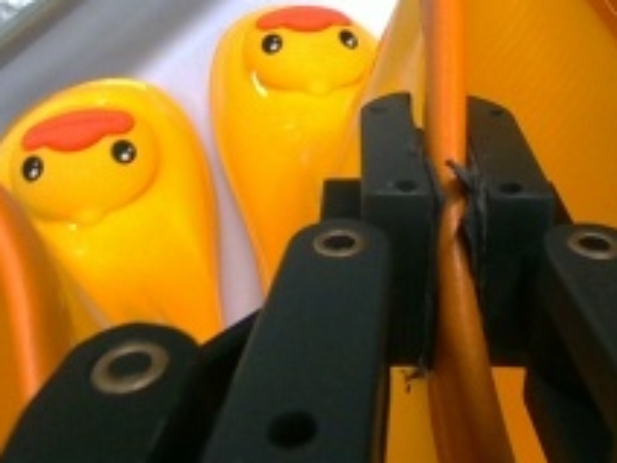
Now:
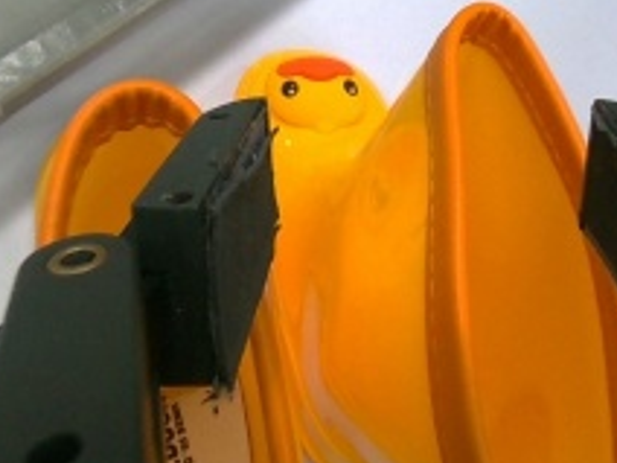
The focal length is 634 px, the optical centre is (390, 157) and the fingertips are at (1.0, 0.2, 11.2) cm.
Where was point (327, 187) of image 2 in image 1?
[317, 160]
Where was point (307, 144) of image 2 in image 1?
[295, 109]
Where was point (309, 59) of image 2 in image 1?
[296, 10]
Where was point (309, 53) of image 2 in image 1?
[297, 5]
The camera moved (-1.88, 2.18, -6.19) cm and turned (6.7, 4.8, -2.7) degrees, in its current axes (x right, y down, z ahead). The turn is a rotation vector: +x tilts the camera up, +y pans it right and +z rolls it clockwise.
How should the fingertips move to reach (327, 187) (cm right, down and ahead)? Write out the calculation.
In image 1: (317, 160)
Lens distortion: small
With the camera's turn undone = (317, 160) rotated by (-6.7, -4.8, 2.7) degrees = (260, 230)
Parallax in x = 260 - 327 = -67 px
Pixels from centre = 260 - 390 = -130 px
Depth = (focal length × move right - pixels from centre × move ahead) / parallax = (634 × (-1.88) - (-130) × (-6.19)) / (-67) = (-1191.92 - 804.7) / (-67) = -1996.62 / (-67) = 29.8 cm
Right of the camera = (x - centre x) × depth / focal length = (327 - 390) × 29.8 / 634 = -3.0 cm
Down from the camera = (y - centre y) × depth / focal length = (187 - 157) × 29.8 / 634 = 1.4 cm
From the fingertips = (right, down, depth) - fingertips = (-3.0, 1.4, 29.8) - (1.0, 0.2, 11.2) = (-4.0, 1.2, 18.6) cm
Would the fingertips close on that exact spot? no
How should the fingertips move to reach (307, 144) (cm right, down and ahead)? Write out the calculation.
In image 1: (295, 109)
Lens distortion: small
With the camera's turn undone = (295, 109) rotated by (-6.7, -4.8, 2.7) degrees = (241, 177)
Parallax in x = 241 - 307 = -66 px
Pixels from centre = 241 - 390 = -149 px
Depth = (focal length × move right - pixels from centre × move ahead) / parallax = (634 × (-1.88) - (-149) × (-6.19)) / (-66) = (-1191.92 - 922.31) / (-66) = -2114.23 / (-66) = 32.0 cm
Right of the camera = (x - centre x) × depth / focal length = (307 - 390) × 32.0 / 634 = -4.2 cm
Down from the camera = (y - centre y) × depth / focal length = (144 - 157) × 32.0 / 634 = -0.7 cm
From the fingertips = (right, down, depth) - fingertips = (-4.2, -0.7, 32.0) - (1.0, 0.2, 11.2) = (-5.2, -0.9, 20.8) cm
Would the fingertips close on that exact spot? no
